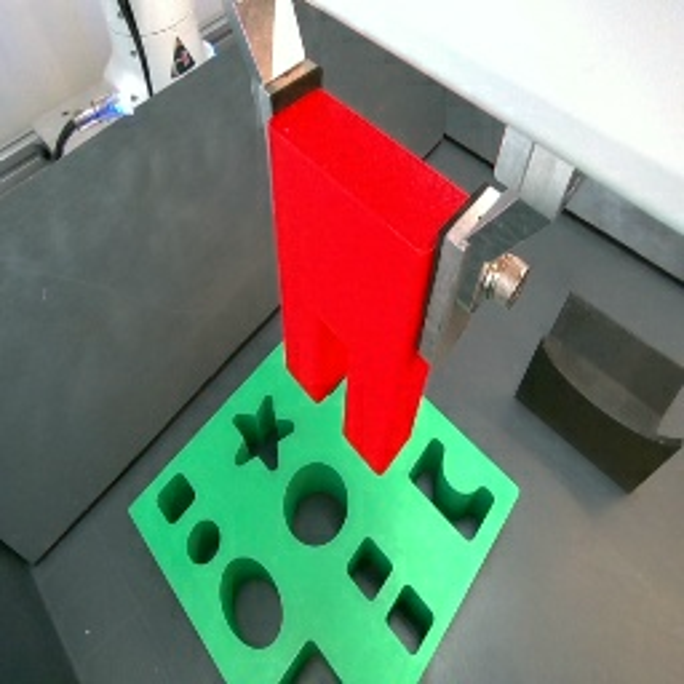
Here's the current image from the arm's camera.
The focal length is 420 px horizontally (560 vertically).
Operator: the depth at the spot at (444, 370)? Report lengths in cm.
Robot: 44.6 cm
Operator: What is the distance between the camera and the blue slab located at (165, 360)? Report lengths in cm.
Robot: can't see any blue slab
